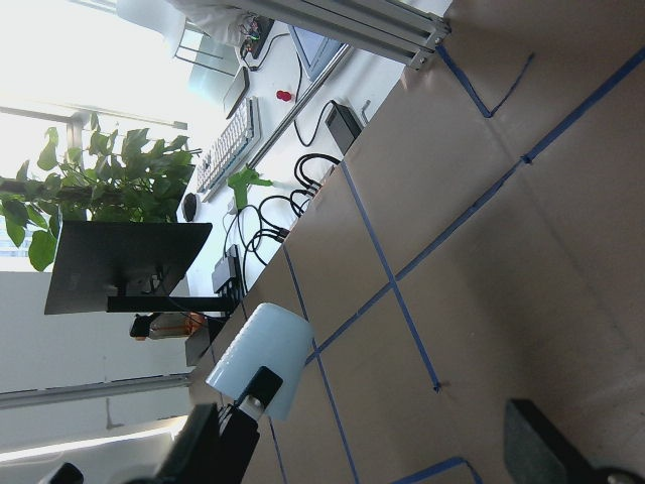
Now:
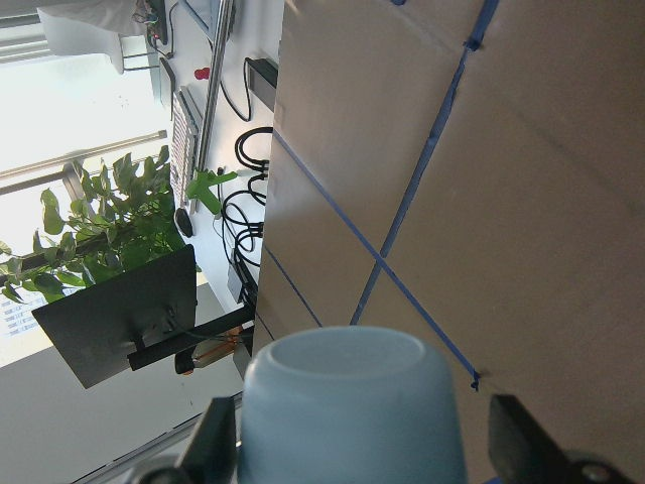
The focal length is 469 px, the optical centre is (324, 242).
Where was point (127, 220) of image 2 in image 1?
[116, 186]
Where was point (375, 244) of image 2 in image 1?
[393, 269]
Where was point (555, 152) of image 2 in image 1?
[554, 241]
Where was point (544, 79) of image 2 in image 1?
[563, 195]
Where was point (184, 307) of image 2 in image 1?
[172, 276]
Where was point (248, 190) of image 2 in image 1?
[289, 198]
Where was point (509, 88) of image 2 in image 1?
[539, 193]
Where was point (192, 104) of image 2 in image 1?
[257, 113]
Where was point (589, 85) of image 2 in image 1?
[588, 208]
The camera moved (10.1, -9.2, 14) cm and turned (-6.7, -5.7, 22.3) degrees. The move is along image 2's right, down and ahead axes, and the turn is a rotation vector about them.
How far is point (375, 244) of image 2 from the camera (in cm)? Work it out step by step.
Match in image 1: (393, 269)
Lens distortion: small
With the camera's turn undone = (393, 269) rotated by (6.7, 5.7, -22.3) degrees = (435, 177)
Disparity in y = 177 - 244 = -67 px
Pixels from centre = 177 - 242 = -65 px
Depth = (focal length * move down - pixels from centre * move ahead) / disparity = (469 * (-9.2) - (-65) * 14) / (-67) = (-4314.8 - (-910)) / (-67) = -3404.8 / (-67) = 50.8 cm
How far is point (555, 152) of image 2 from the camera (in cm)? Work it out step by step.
Match in image 1: (554, 241)
Lens distortion: small
With the camera's turn undone = (554, 241) rotated by (6.7, 5.7, -22.3) degrees = (589, 82)
Disparity in y = 82 - 152 = -70 px
Pixels from centre = 82 - 242 = -160 px
Depth = (focal length * move down - pixels from centre * move ahead) / disparity = (469 * (-9.2) - (-160) * 14) / (-70) = (-4314.8 - (-2240)) / (-70) = -2074.8 / (-70) = 29.6 cm
